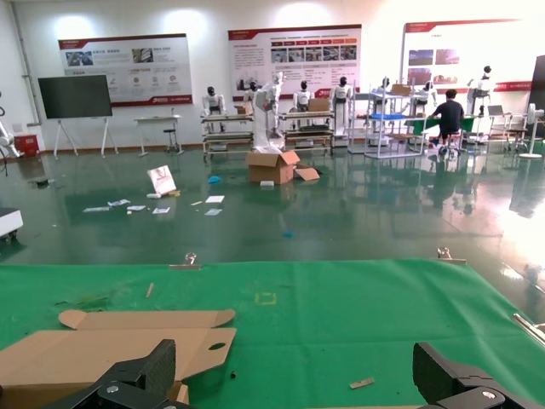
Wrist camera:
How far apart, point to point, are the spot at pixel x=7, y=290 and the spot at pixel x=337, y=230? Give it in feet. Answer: 9.0 ft
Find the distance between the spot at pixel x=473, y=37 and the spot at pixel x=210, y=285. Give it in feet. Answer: 26.7 ft
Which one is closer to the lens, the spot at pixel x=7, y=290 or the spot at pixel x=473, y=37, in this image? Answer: the spot at pixel x=7, y=290
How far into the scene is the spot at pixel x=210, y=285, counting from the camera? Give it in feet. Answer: 2.3 ft
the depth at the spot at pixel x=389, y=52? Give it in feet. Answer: 22.6 ft
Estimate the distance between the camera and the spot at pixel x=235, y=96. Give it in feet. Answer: 23.5 ft
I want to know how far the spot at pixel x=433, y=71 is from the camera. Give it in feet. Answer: 22.6 ft
